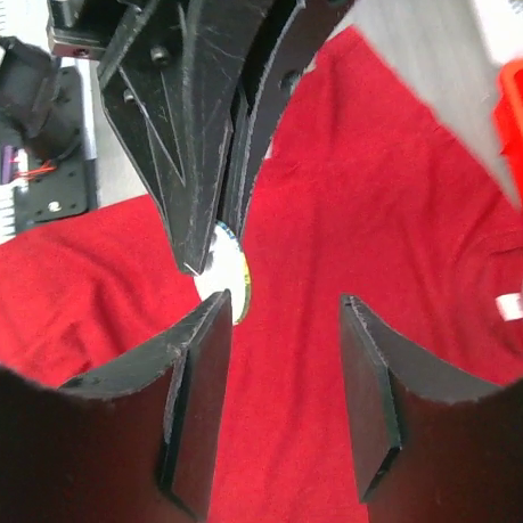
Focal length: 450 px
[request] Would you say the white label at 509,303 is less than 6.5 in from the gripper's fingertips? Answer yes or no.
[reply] No.
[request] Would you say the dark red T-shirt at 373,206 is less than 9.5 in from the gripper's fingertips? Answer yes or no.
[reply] No.
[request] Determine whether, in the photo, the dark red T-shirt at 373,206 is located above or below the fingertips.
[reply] Above.
